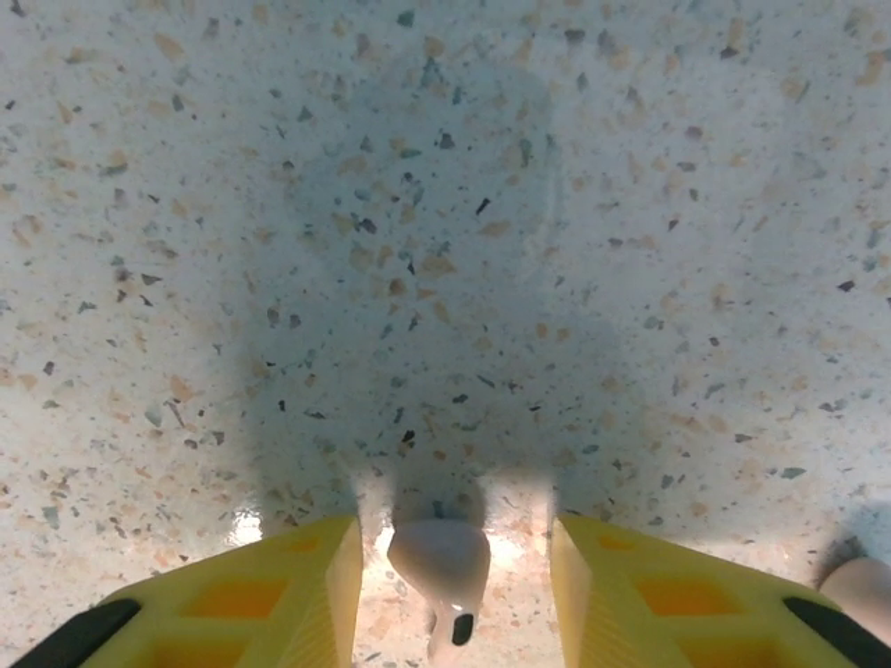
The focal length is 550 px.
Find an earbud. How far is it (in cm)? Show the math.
Location: (437, 554)
Edges: (426, 520), (471, 632)
Size in the image = sqrt((471 - 426)^2 + (632 - 520)^2) = 121 px
Real size: about 1.8 cm
Depth = focal length * real size / size in the image = 550 * 1.8 / 121 = 8.2 cm
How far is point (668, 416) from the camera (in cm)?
8.8
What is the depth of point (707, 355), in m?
0.084
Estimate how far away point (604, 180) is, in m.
0.076
